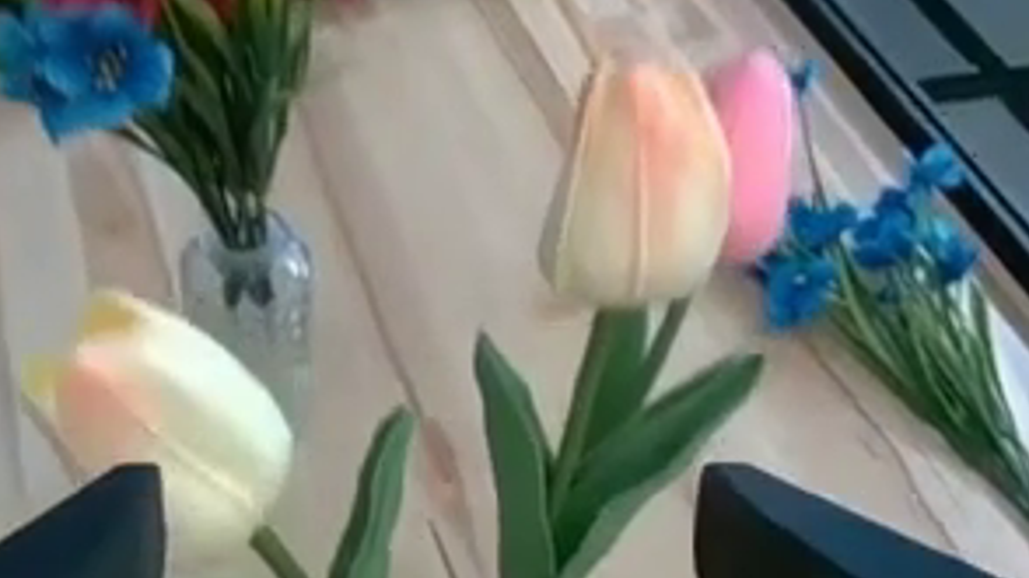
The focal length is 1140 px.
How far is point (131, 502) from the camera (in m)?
0.10
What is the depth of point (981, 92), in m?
2.05
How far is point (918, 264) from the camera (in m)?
0.59
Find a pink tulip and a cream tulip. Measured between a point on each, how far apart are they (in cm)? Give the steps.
Pink tulip: pixel (750, 89), depth ≈ 23.8 cm
Cream tulip: pixel (642, 204), depth ≈ 19.9 cm
Offset across the image ≈ 4.4 cm
Depth offset = 23.8 − 19.9 = 3.9 cm
Straight-line distance = √(offset across the image² + depth offset²) = √(4.4² + 3.9²) = 5.9 cm
